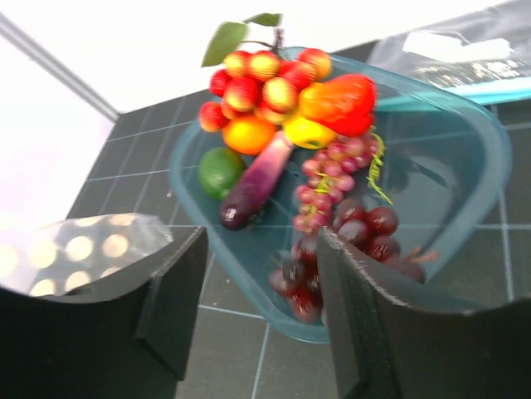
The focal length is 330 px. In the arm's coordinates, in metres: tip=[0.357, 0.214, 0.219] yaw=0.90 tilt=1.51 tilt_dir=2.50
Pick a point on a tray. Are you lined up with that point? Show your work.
Tray: pixel (464, 217)
Going straight down, the gripper lands at: (373, 333)
Offset right in the image ≈ 0.095 m
Offset up in the image ≈ 0.050 m
Image right, in the arm's axes = (cos(yaw), sin(yaw)) = (cos(0.90), sin(0.90)) = (0.622, 0.783)
Image up, in the arm's axes = (-sin(yaw), cos(yaw)) = (-0.783, 0.622)
Move = offset right × image right + offset up × image up = 0.095 × (0.622, 0.783) + 0.050 × (-0.783, 0.622) = (0.020, 0.105) m
Goal = tip + move = (0.357, 0.214) + (0.020, 0.105) = (0.377, 0.319) m
Distance to move = √(0.020² + 0.105²) = 0.107 m
Lined up (within 0.02 m)? 0.107 ≥ 0.02, so no
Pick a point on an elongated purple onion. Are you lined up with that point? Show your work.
Elongated purple onion: pixel (254, 183)
Going straight down, the gripper lands at: (373, 333)
Offset right in the image ≈ -0.090 m
Offset up in the image ≈ 0.163 m
Image right, in the arm's axes = (cos(yaw), sin(yaw)) = (cos(0.90), sin(0.90)) = (0.622, 0.783)
Image up, in the arm's axes = (-sin(yaw), cos(yaw)) = (-0.783, 0.622)
Move = offset right × image right + offset up × image up = -0.090 × (0.622, 0.783) + 0.163 × (-0.783, 0.622) = (-0.184, 0.031) m
Goal = tip + move = (0.357, 0.214) + (-0.184, 0.031) = (0.173, 0.245) m
Distance to move = √((-0.184)² + 0.031²) = 0.187 m
Lined up (within 0.02 m)? 0.187 ≥ 0.02, so no
